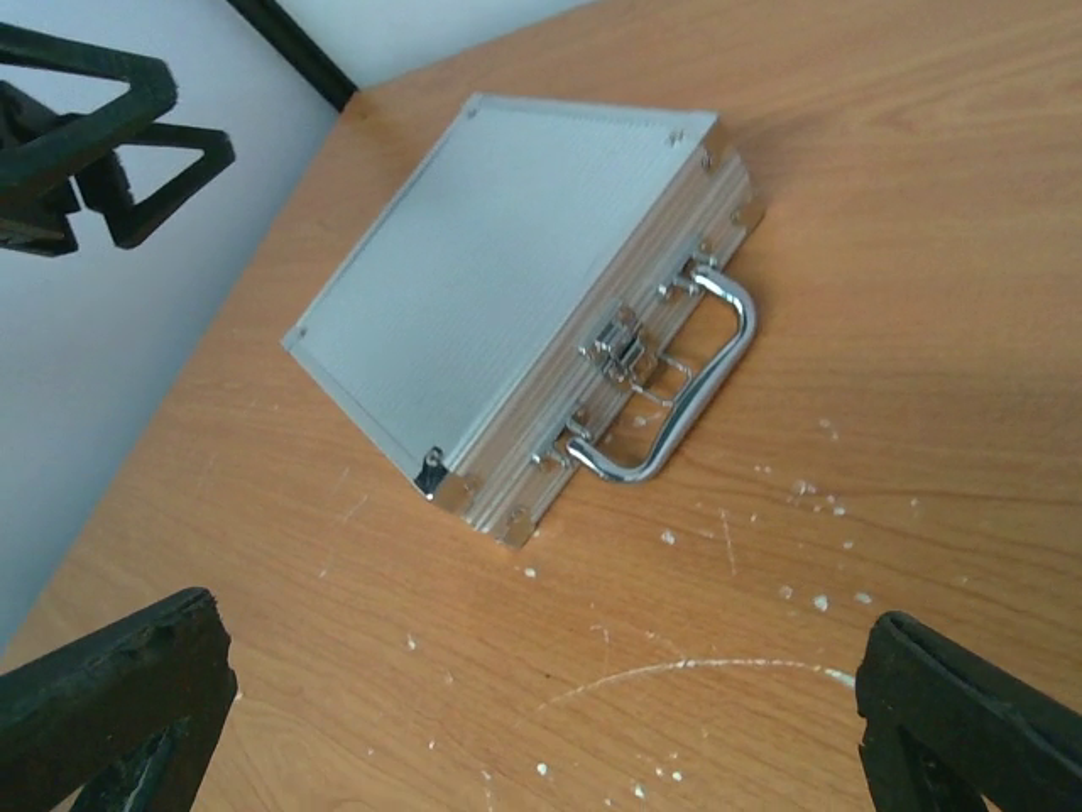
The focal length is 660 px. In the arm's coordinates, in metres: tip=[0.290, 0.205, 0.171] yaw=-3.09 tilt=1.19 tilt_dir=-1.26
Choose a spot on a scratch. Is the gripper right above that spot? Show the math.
Scratch: at (655, 669)
Where the gripper would land: (830, 761)
Offset right in the image ≈ -0.055 m
Offset up in the image ≈ 0.035 m
Image right, in the arm's axes = (cos(yaw), sin(yaw)) = (cos(-3.09), sin(-3.09)) = (-0.999, -0.052)
Image up, in the arm's axes = (-sin(yaw), cos(yaw)) = (0.052, -0.999)
Move = offset right · image right + offset up · image up = -0.055 · (-0.999, -0.052) + 0.035 · (0.052, -0.999) = (0.057, -0.032) m
Target = tip + move = (0.290, 0.205) + (0.057, -0.032) = (0.347, 0.173) m
Distance to move = √(0.057² + (-0.032)²) = 0.065 m
Lined up (within 0.02 m)? 0.065 ≥ 0.02, so no
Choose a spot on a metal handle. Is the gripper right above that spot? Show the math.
Metal handle: at (697, 393)
Where the gripper would land: (830, 761)
Offset right in the image ≈ -0.018 m
Offset up in the image ≈ 0.140 m
Image right, in the arm's axes = (cos(yaw), sin(yaw)) = (cos(-3.09), sin(-3.09)) = (-0.999, -0.052)
Image up, in the arm's axes = (-sin(yaw), cos(yaw)) = (0.052, -0.999)
Move = offset right · image right + offset up · image up = -0.018 · (-0.999, -0.052) + 0.140 · (0.052, -0.999) = (0.025, -0.139) m
Target = tip + move = (0.290, 0.205) + (0.025, -0.139) = (0.315, 0.066) m
Distance to move = √(0.025² + (-0.139)²) = 0.141 m
Lined up (within 0.02 m)? 0.141 ≥ 0.02, so no
